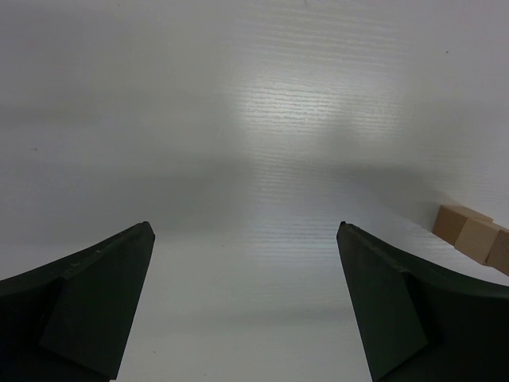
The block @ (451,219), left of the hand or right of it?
Right

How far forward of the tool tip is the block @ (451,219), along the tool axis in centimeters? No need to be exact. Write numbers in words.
Eight centimetres

